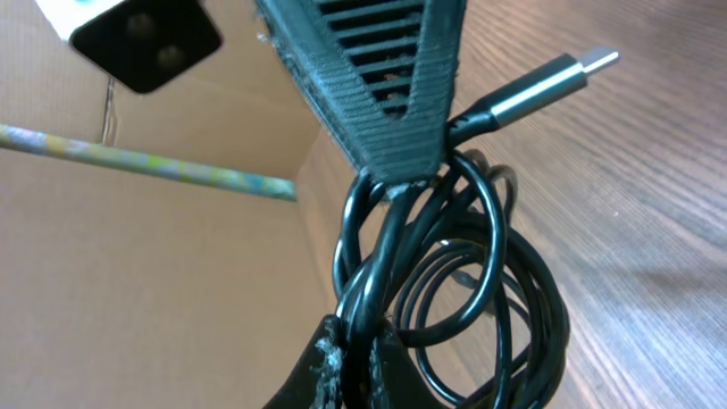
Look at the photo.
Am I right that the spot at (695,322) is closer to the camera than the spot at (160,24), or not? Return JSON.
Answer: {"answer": false}
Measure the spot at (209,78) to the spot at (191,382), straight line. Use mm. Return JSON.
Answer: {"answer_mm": 563}
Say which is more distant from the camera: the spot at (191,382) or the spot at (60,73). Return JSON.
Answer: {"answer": "spot at (60,73)"}
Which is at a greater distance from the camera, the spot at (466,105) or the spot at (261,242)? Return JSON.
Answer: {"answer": "spot at (261,242)"}
